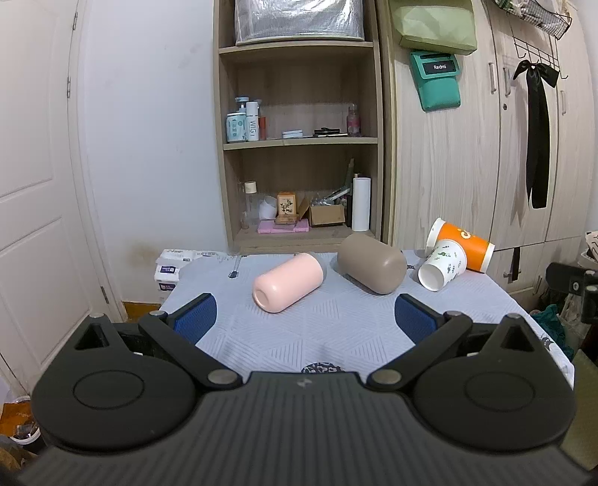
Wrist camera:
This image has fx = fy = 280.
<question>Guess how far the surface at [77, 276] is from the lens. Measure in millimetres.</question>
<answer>1015 mm</answer>
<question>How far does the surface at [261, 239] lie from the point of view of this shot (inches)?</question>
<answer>36.2 in</answer>
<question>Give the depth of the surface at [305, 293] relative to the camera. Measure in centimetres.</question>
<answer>42.5 cm</answer>
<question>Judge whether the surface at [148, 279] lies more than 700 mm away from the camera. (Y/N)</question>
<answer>Y</answer>
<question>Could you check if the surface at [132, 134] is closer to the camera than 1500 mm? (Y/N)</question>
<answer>Y</answer>
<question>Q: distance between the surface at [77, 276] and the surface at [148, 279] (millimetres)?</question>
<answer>412 mm</answer>
